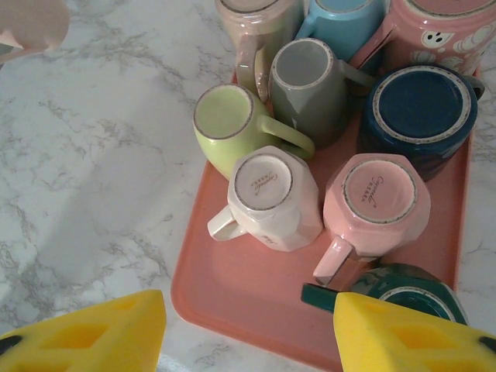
Is the white mug seen at column 267, row 186 further than 4.9 cm from the axis the gripper points along?
A) No
B) Yes
A
In the photo, does the navy mug seen at column 422, row 105 lie right or left of the white mug seen at column 267, row 186?
A) left
B) right
B
If the gripper moves to the left, does it get farther from the grey mug seen at column 306, row 77?
A) Yes
B) No
A
Which direction, right or left, takes the gripper farther from the dark green mug seen at column 411, row 294?
A) right
B) left
B
To put the white mug seen at column 267, row 186 where the pink mug seen at column 376, row 198 is, should it go right or left in the photo?
A) left
B) right
B
